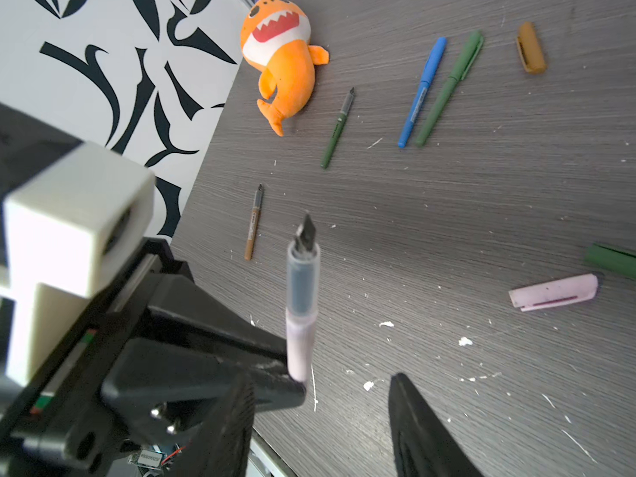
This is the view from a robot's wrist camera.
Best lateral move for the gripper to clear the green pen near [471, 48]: left.
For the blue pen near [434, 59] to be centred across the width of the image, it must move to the left.
